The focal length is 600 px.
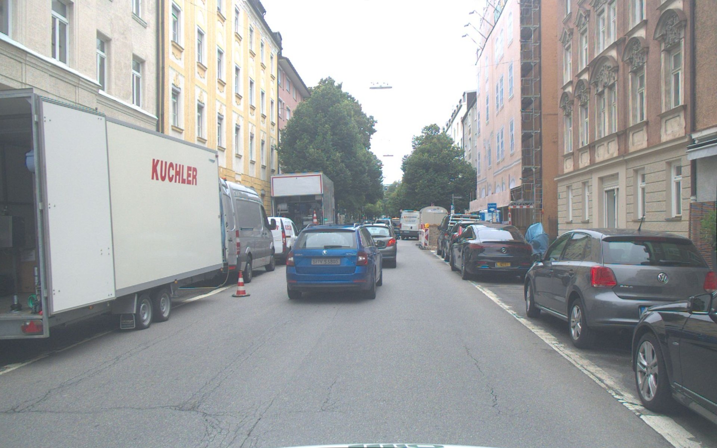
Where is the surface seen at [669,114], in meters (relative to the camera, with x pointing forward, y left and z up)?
(19.58, -9.90, 3.28)

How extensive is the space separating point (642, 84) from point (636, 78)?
0.29m

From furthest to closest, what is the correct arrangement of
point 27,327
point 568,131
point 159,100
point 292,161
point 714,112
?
point 292,161 → point 568,131 → point 159,100 → point 714,112 → point 27,327

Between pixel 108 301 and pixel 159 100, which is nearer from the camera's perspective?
pixel 108 301

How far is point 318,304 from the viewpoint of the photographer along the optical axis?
37.0ft

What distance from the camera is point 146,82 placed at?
2541cm

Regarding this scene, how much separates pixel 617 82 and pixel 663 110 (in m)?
4.22

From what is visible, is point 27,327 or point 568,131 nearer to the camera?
point 27,327

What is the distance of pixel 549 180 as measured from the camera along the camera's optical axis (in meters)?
36.2

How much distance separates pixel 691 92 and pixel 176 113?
73.0 ft

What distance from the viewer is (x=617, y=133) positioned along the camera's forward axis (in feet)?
78.4

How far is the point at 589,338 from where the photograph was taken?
273 inches

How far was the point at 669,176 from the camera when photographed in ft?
65.0

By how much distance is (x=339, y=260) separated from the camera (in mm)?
11000

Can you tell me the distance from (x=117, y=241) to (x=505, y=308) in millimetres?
6592

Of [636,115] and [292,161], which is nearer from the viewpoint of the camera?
[636,115]

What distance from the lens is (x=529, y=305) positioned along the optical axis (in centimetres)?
1033

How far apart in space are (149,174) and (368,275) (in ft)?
13.7

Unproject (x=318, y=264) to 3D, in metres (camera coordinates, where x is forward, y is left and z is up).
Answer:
(11.02, 0.83, -0.78)

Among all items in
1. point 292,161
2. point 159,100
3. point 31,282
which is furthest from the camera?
point 292,161

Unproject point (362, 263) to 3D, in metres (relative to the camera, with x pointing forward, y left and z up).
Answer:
(11.05, 0.04, -0.75)

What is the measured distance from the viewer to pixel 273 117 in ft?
170

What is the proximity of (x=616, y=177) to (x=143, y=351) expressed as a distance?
22.2m
